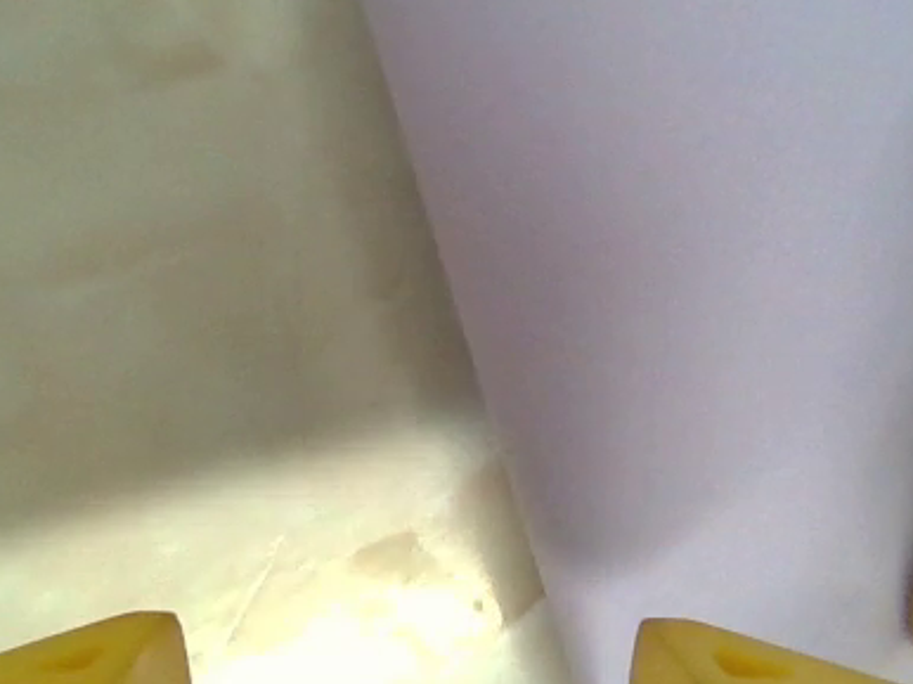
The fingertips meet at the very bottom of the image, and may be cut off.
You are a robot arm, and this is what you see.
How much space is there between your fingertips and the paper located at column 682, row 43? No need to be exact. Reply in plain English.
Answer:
The paper sits 85 millimeters from the gripper's fingertips.
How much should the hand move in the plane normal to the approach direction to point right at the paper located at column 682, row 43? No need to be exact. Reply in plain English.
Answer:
Move 36 millimeters to the right and 51 millimeters up.
